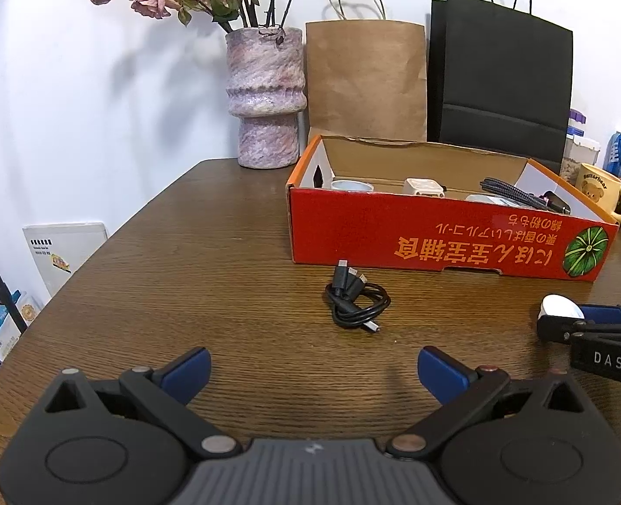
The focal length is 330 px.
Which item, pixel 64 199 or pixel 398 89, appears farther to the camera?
pixel 64 199

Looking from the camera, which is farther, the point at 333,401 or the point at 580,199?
the point at 580,199

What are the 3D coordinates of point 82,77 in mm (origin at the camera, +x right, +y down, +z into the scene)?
(-550, -431, 555)

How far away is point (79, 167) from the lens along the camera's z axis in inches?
26.75

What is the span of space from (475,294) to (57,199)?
40.41 inches

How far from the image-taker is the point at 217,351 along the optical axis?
0.657 ft

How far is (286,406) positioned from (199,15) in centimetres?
68.3

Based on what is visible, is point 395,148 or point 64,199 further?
point 64,199

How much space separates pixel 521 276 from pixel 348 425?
0.224 meters

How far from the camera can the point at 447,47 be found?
15.84 inches

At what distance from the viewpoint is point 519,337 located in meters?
0.199

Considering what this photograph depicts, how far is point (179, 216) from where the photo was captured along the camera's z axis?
38.3 centimetres

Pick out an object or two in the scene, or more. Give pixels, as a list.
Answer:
- coiled black USB cable [355,300]

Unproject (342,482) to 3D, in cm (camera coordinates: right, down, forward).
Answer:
(0.5, 4.0, 4.6)

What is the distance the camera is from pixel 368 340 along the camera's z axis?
20.6 cm

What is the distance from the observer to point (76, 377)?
0.074 meters

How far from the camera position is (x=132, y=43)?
0.520m

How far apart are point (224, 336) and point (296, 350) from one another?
0.051 metres
